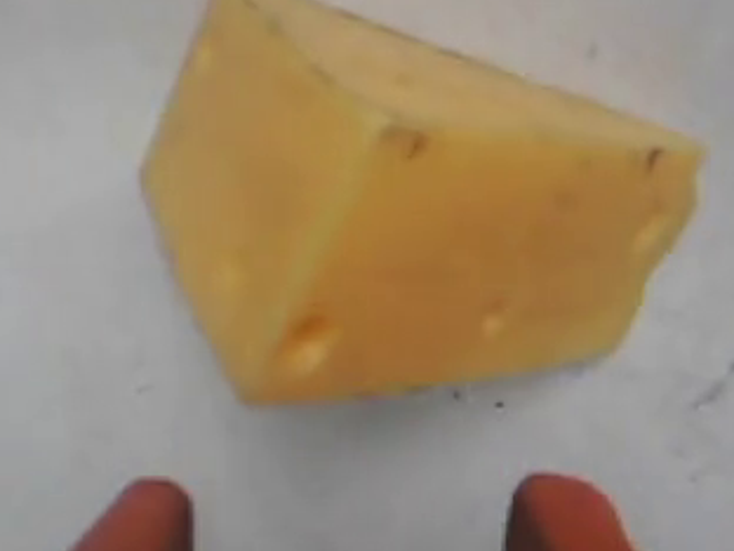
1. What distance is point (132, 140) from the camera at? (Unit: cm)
Point (132, 140) sits about 15.6 cm away.
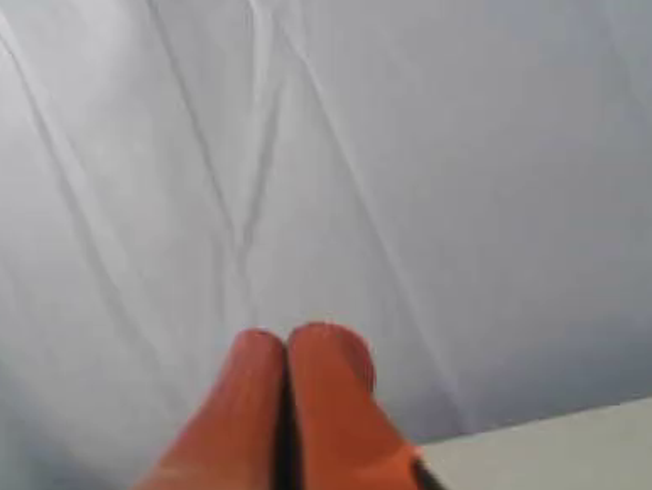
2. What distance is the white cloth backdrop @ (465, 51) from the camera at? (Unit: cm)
The white cloth backdrop @ (465, 51) sits about 65.9 cm away.
